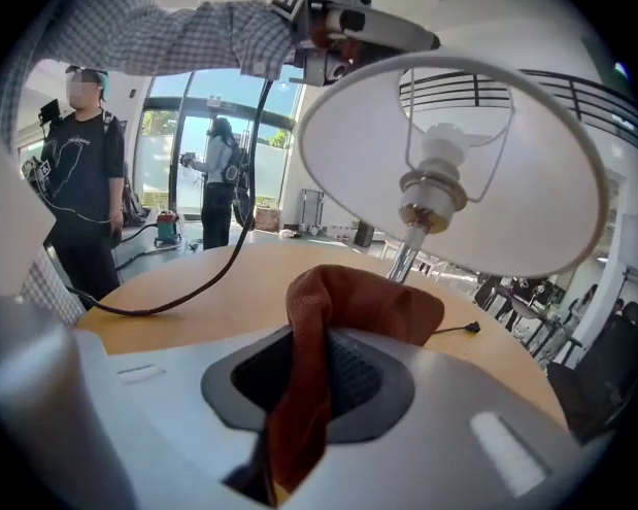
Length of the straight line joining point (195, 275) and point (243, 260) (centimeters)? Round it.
14 centimeters
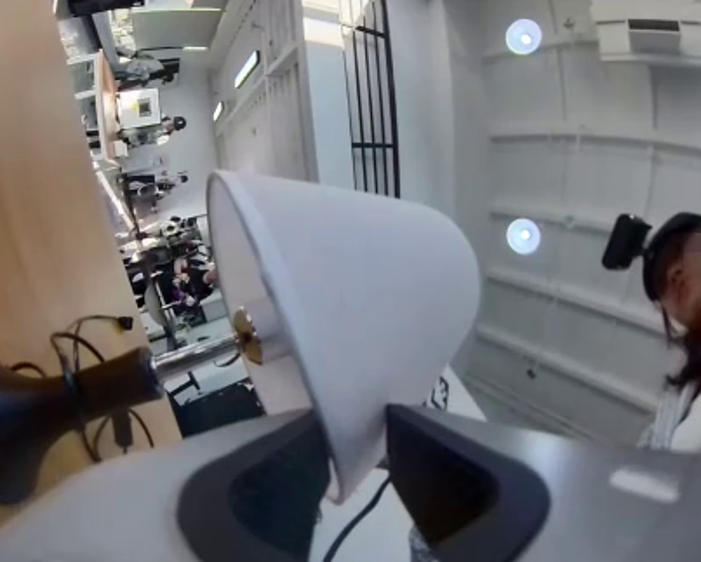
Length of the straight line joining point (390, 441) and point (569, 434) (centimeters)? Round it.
581 centimeters
